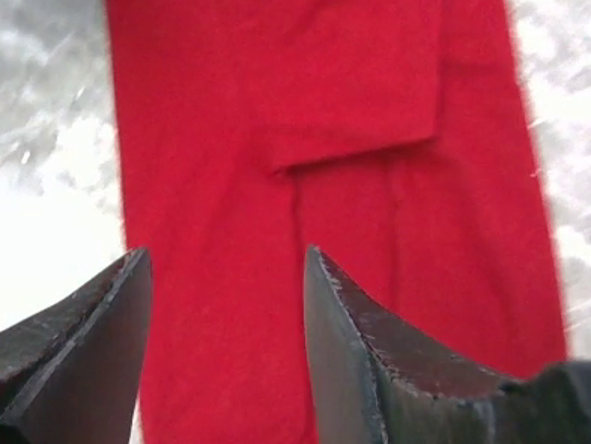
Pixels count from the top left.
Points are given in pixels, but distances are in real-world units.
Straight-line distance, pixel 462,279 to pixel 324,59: one hundred sixty-six millimetres.
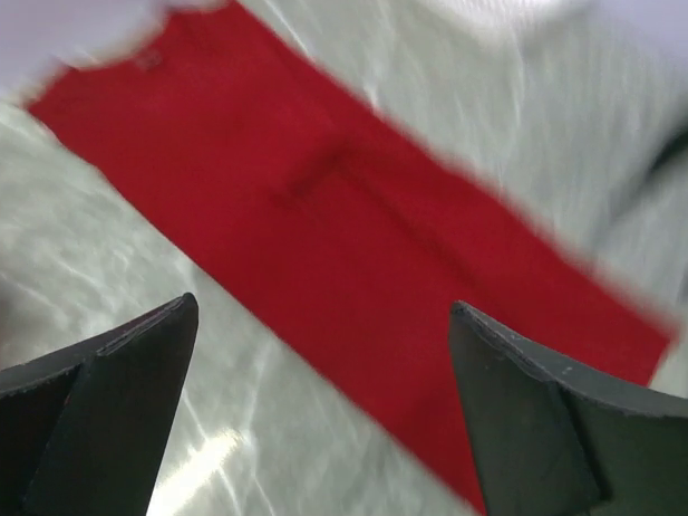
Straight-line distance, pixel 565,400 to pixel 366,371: three hundred fifteen millimetres.
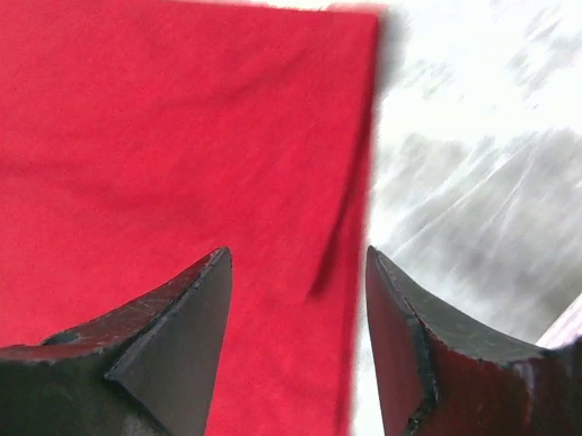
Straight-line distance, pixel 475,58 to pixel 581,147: fifty-four millimetres.
